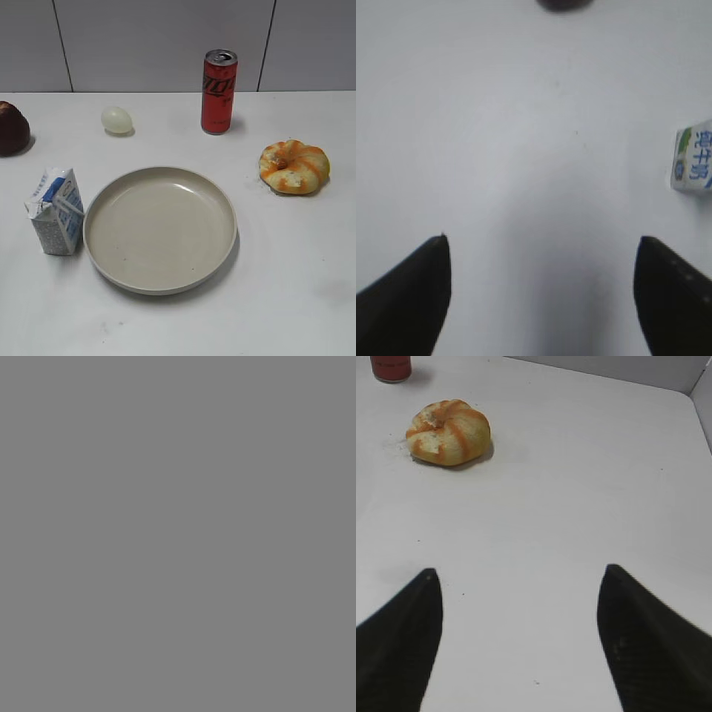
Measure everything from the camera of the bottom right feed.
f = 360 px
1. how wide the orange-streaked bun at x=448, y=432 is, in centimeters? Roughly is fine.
about 10 centimeters
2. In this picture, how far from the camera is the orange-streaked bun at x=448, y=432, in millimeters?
about 422 millimeters
